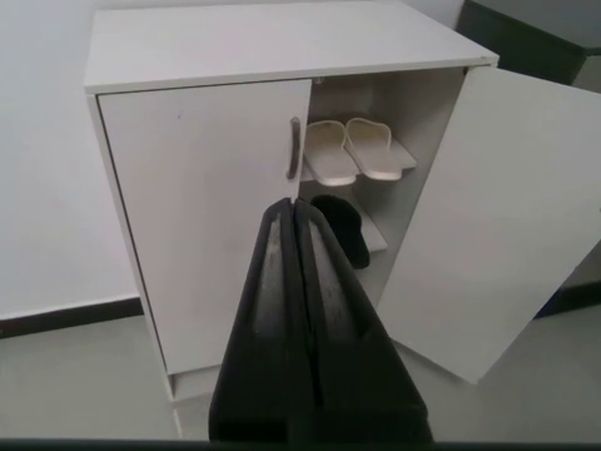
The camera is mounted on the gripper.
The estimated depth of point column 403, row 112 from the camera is 71.4cm.
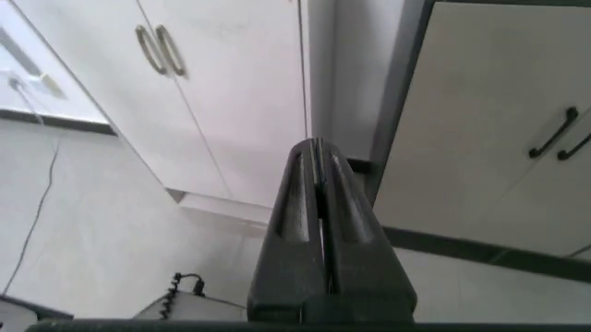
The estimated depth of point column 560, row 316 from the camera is 81.0cm.
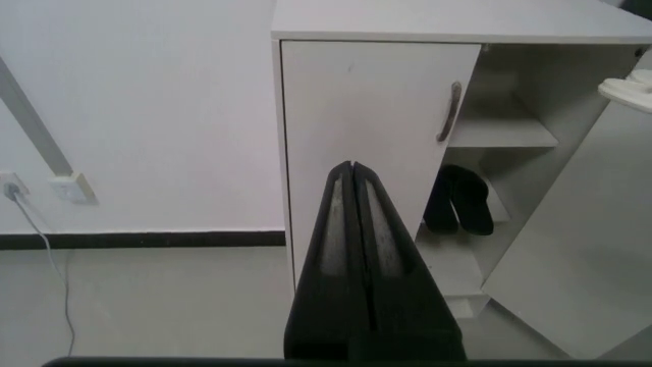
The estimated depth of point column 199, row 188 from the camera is 85.2cm.
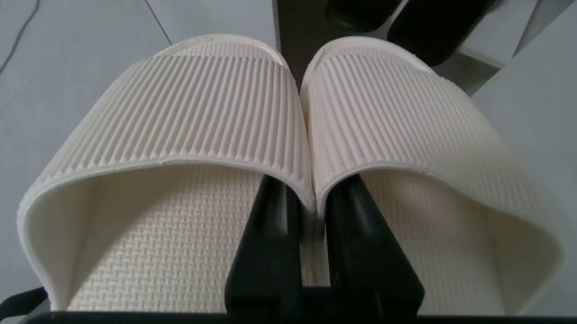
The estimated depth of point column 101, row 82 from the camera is 77.4cm.
